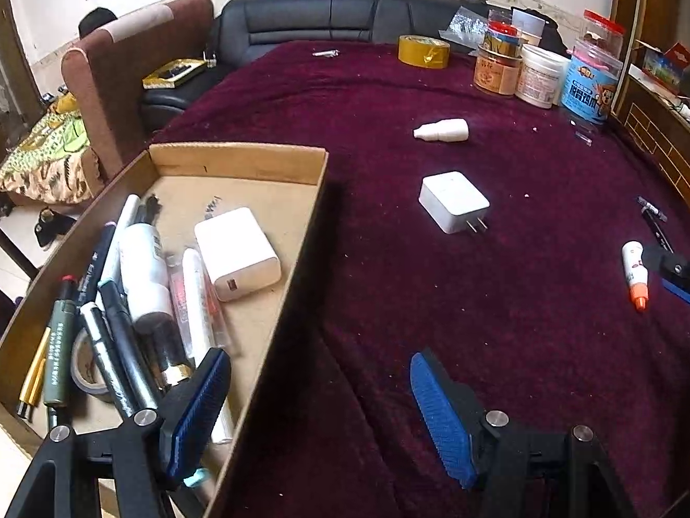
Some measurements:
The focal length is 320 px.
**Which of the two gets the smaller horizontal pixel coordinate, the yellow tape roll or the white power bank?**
the white power bank

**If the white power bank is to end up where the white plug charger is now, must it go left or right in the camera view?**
right

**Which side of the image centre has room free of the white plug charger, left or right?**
left

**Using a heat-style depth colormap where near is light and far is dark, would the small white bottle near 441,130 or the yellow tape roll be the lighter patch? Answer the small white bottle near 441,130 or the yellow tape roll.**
the small white bottle

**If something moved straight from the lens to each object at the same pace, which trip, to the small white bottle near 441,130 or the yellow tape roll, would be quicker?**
the small white bottle

